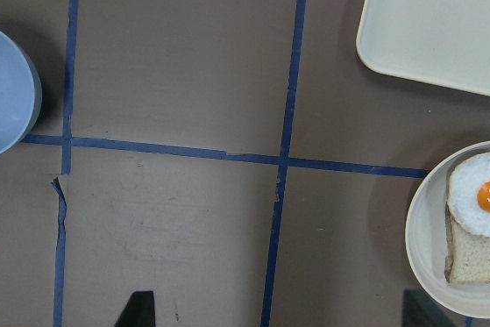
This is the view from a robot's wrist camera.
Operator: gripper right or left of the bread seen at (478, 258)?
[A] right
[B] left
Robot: B
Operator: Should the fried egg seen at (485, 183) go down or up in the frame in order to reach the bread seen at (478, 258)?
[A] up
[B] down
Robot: B
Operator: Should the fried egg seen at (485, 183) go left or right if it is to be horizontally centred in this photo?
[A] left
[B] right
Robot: A
